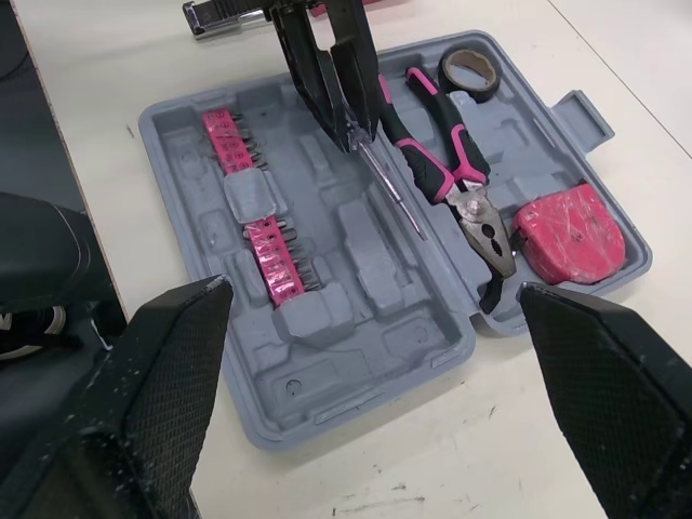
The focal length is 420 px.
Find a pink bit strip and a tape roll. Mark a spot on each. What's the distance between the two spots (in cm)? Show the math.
Pink bit strip: pixel (276, 260), depth ≈ 21.6 cm
Tape roll: pixel (468, 70), depth ≈ 29.4 cm
Offset in the image plane ≈ 18.1 cm
Depth offset = 29.4 − 21.6 = 7.8 cm
Total distance = √(offset in the image plane² + depth offset²) = √(18.1² + 7.8²) = 19.7 cm
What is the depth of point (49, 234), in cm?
36.0
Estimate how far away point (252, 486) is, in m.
0.190
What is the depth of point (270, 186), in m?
0.234
